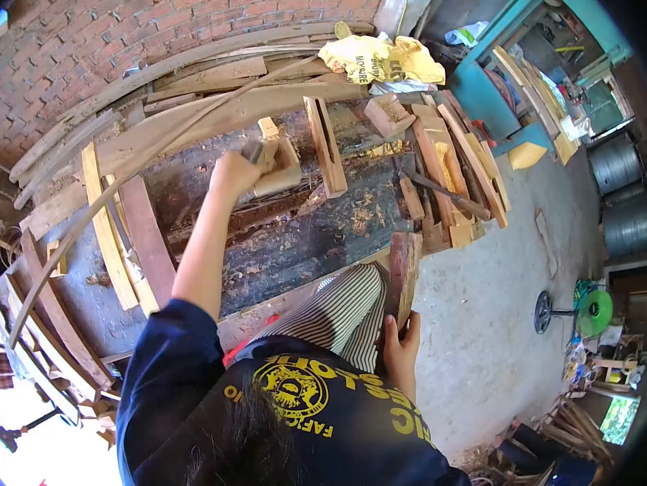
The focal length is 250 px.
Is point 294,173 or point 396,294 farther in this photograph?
point 294,173

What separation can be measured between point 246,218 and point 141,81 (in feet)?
2.98

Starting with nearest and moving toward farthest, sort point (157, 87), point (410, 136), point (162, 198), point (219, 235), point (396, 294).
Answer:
1. point (219, 235)
2. point (396, 294)
3. point (162, 198)
4. point (410, 136)
5. point (157, 87)

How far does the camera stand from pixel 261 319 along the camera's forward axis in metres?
1.11

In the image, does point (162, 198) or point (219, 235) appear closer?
point (219, 235)

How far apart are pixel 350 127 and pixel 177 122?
25.02 inches

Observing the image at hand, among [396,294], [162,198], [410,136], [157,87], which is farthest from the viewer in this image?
[157,87]

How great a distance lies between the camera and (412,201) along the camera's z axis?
0.55 m

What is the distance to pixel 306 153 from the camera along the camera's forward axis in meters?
0.55

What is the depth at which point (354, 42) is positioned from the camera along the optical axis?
877 mm

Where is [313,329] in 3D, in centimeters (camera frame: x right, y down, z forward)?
(-1.9, 19.3, 53.1)

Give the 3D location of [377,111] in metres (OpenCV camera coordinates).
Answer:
(0.139, -0.322, 0.544)

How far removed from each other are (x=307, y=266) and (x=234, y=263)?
0.491 ft

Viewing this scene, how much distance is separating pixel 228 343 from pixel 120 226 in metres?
0.81

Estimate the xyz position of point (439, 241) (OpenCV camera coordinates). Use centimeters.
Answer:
(41.8, -0.6, 82.6)

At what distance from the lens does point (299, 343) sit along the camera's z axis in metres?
0.48

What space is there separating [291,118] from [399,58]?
1034 mm

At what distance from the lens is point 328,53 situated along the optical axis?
99.3 cm

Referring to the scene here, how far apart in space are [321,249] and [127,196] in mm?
452

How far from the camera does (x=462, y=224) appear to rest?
0.55m

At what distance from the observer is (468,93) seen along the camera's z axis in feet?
4.32

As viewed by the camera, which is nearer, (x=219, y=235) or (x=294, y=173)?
(x=219, y=235)

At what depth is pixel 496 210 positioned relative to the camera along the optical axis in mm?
593
